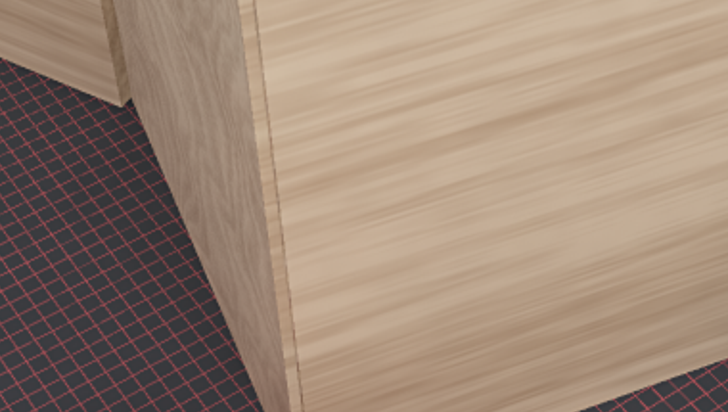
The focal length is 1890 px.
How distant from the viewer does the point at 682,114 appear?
71.6 cm

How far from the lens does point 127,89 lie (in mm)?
972

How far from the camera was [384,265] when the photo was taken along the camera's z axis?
715 millimetres

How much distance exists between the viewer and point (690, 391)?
84.2 centimetres

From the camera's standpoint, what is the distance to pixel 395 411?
78.6 cm

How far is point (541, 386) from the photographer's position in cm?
81.3
